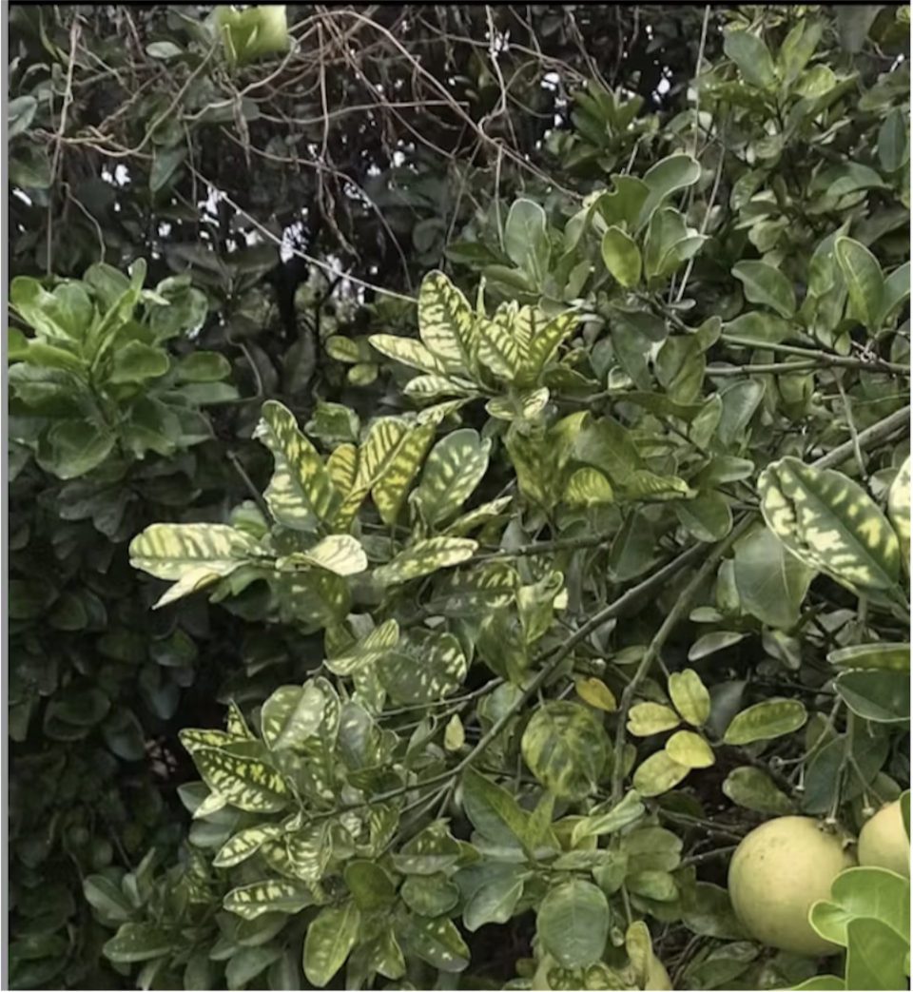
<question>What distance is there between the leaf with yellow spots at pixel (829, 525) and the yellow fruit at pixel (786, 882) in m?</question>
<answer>roughly 0.35 m</answer>
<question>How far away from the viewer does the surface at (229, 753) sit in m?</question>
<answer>That's 1.31 m.</answer>
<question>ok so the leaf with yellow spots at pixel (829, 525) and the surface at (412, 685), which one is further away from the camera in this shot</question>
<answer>The surface at (412, 685) is deeper.</answer>
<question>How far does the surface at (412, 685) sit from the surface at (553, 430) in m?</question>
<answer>About 0.25 m.</answer>
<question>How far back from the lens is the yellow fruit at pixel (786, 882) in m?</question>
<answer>Its depth is about 1.26 m.</answer>
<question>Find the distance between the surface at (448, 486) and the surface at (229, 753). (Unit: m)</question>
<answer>Roughly 0.28 m in a straight line.</answer>
